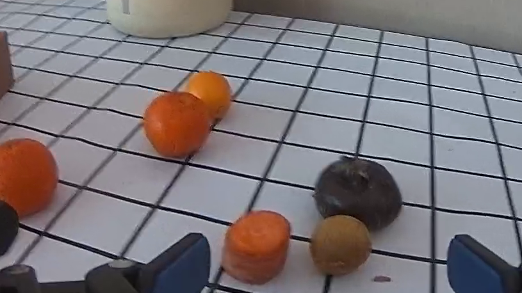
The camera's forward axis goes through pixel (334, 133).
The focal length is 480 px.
Input: Where is the carrot stub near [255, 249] located with respect to the camera? Answer as x, y, z in centimeters, with axes x right, y down, z forward.
Output: (-3.1, 4.9, 18.9)
